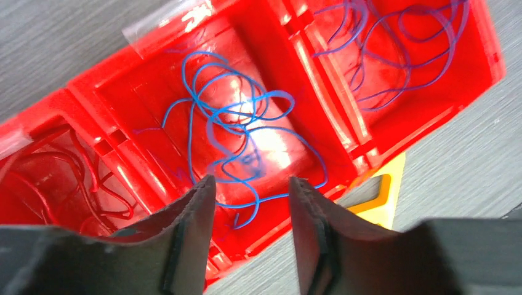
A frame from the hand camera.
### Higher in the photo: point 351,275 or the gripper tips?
the gripper tips

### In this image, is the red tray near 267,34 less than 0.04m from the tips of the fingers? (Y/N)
N

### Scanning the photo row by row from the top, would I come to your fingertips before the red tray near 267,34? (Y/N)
N

